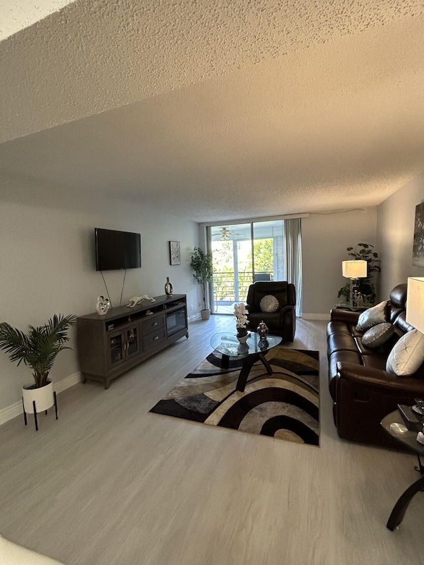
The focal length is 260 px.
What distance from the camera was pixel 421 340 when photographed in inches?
74.3

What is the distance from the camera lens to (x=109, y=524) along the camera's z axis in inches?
56.7

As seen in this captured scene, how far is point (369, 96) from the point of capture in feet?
4.86

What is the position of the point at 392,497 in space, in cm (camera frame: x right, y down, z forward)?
(107, 127, 153)

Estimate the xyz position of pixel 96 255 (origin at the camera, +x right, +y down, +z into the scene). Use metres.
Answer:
(-1.50, -0.35, 3.35)

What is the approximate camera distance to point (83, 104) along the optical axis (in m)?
1.05

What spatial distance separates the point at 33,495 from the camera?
5.41ft

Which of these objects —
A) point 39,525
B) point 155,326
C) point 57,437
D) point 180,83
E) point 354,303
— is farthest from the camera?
point 354,303

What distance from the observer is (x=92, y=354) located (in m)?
3.04

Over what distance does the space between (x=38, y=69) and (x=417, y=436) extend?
228 cm

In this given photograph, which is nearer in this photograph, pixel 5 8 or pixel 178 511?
pixel 5 8

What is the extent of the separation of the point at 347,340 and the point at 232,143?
2470 mm

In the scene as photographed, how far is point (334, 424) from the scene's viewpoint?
2.19m

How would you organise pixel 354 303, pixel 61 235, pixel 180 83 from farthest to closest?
pixel 354 303
pixel 61 235
pixel 180 83

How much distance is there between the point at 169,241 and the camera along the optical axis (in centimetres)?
518

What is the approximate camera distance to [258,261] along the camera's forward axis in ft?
20.7

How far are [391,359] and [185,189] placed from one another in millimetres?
2819

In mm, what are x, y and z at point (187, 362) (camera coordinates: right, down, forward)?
(-339, 1125, 3631)

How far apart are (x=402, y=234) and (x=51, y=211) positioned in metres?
4.53

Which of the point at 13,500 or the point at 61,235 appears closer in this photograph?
the point at 13,500

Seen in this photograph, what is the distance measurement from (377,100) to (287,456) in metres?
2.40

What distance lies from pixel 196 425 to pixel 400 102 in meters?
2.74
